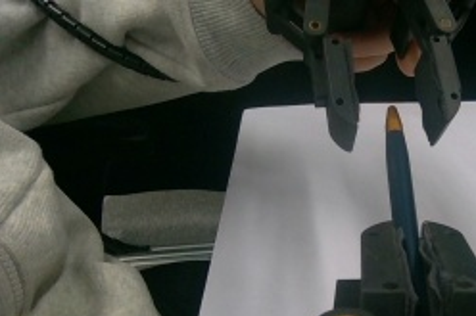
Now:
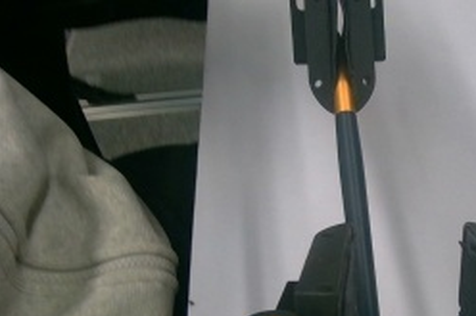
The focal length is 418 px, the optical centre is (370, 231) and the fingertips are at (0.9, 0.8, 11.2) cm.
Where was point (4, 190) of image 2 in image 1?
[27, 251]
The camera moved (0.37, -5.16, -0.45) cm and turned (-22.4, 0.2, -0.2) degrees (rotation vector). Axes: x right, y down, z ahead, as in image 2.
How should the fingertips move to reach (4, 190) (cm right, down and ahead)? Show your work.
In image 1: (27, 251)
Lens distortion: small
With the camera's turn undone = (27, 251) rotated by (22.4, -0.2, 0.2) degrees = (4, 80)
Shift in y = 80 - 190 = -110 px
Pixels from centre = 80 - 231 = -151 px
Depth = (focal length * move down - pixels from centre * move ahead) / shift = (418 * (-5.16) - (-151) * (-0.45)) / (-110) = (-2156.88 - 67.95) / (-110) = -2224.83 / (-110) = 20.2 cm
Right of the camera: about -17.9 cm
Down from the camera: about -2.0 cm
Offset = (right, down, depth) - fingertips = (-17.9, -2.0, 20.2) - (0.9, 0.8, 11.2) = (-18.8, -2.8, 9.0) cm
Between the fingers? no
